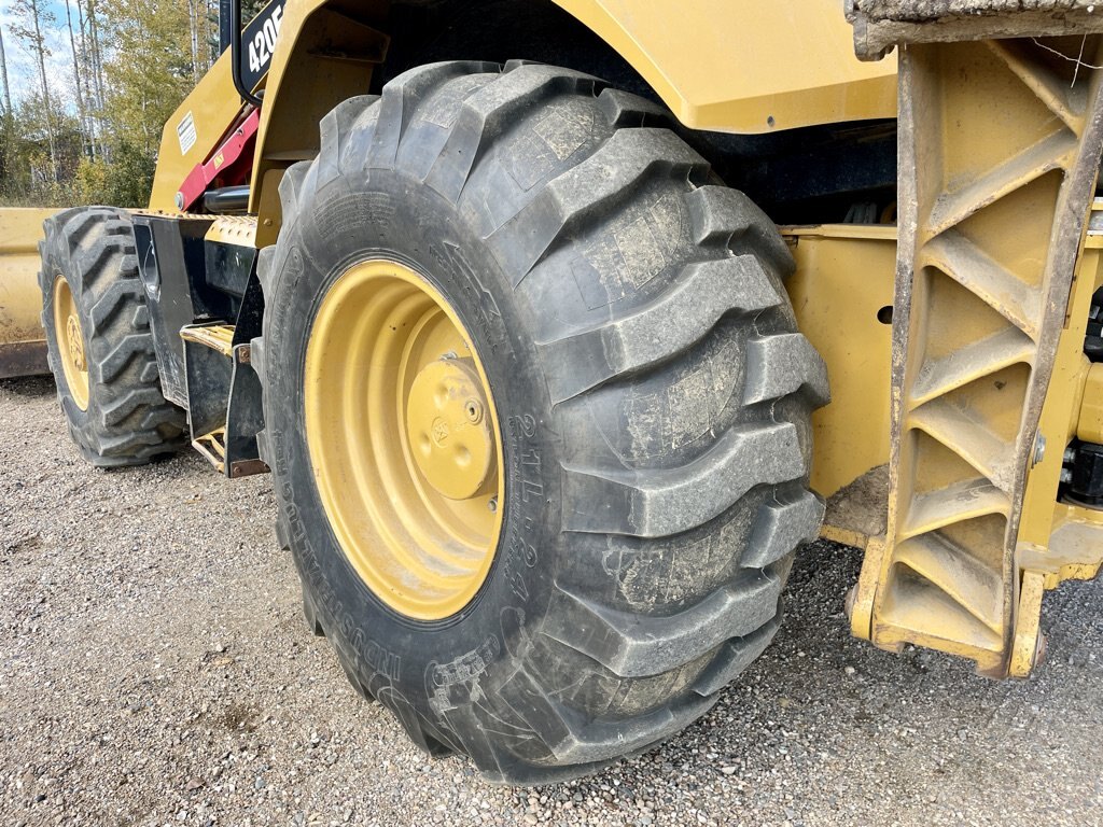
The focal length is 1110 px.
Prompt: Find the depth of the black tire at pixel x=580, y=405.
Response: roughly 2.09 m

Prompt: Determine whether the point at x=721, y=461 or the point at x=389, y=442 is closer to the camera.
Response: the point at x=721, y=461

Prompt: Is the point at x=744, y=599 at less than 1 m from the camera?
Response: no

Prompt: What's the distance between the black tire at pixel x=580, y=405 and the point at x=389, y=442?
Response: roughly 1.03 m

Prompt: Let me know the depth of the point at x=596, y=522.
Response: roughly 2.10 m

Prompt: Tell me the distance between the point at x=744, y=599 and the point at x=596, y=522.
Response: roughly 0.34 m

